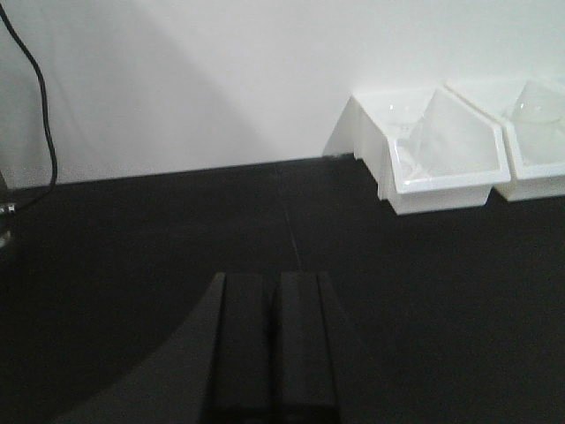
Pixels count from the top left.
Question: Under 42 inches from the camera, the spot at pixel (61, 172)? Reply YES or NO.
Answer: YES

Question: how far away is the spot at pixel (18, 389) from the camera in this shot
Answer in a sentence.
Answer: In this image, the depth of the spot at pixel (18, 389) is roughly 16.6 inches.

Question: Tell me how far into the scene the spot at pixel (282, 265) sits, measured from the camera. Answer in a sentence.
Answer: Seen from the camera, the spot at pixel (282, 265) lies at a depth of 21.6 inches.

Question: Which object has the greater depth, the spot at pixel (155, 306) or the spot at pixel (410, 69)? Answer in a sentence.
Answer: Of the spot at pixel (155, 306) and the spot at pixel (410, 69), the camera is farther from the spot at pixel (410, 69).

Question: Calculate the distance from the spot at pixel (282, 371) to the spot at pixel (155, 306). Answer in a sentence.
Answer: Measured in 3D, the distance from the spot at pixel (282, 371) to the spot at pixel (155, 306) is 18.0 inches.

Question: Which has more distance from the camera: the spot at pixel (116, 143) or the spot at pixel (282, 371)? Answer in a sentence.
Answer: Of the spot at pixel (282, 371) and the spot at pixel (116, 143), the camera is farther from the spot at pixel (116, 143).

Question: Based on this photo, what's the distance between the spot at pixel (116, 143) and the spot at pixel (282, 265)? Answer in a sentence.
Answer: The Euclidean distance from the spot at pixel (116, 143) to the spot at pixel (282, 265) measures 14.9 inches.

